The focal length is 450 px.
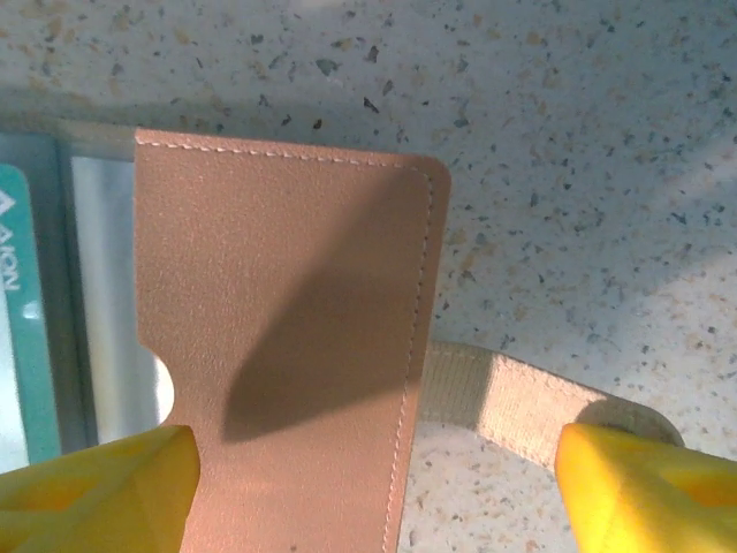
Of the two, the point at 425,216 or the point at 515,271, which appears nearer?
the point at 425,216

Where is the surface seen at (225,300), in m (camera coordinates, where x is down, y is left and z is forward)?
(0.004, 0.029, 0.089)

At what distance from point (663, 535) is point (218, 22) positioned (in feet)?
0.374

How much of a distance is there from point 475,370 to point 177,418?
67 mm

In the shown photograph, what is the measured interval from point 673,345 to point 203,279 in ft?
0.423

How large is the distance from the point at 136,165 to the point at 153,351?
0.121 ft

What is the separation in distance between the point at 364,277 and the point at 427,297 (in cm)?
1.3

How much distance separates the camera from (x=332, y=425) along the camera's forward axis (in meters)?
0.097

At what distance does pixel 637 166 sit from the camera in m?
0.111

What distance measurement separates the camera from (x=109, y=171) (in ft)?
0.284

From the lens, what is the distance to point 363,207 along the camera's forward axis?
8.4 centimetres

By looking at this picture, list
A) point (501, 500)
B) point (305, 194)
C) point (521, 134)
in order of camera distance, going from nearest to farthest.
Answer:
1. point (305, 194)
2. point (521, 134)
3. point (501, 500)

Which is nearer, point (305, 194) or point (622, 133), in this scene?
point (305, 194)

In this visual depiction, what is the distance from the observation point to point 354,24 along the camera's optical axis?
0.092 meters

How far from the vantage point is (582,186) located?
0.110m

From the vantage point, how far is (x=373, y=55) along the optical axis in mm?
94

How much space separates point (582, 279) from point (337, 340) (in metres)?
0.069

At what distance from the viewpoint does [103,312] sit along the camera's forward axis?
0.094 m

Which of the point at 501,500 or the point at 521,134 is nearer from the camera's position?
the point at 521,134

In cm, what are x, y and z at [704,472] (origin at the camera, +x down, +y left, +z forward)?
(3.0, -5.2, 6.9)

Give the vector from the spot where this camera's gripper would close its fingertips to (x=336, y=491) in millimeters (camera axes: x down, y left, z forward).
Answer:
(13, 9, 9)

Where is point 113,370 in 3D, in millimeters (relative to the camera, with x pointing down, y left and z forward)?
(19, 56, 97)

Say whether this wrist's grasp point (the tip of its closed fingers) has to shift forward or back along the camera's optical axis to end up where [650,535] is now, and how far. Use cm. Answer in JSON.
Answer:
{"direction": "back", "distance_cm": 2.9}

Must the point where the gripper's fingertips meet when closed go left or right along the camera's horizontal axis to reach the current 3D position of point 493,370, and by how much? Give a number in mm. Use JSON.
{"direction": "right", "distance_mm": 27}

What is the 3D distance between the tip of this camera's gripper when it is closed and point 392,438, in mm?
6

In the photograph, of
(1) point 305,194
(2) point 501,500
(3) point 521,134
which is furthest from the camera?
(2) point 501,500

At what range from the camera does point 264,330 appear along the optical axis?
0.090m
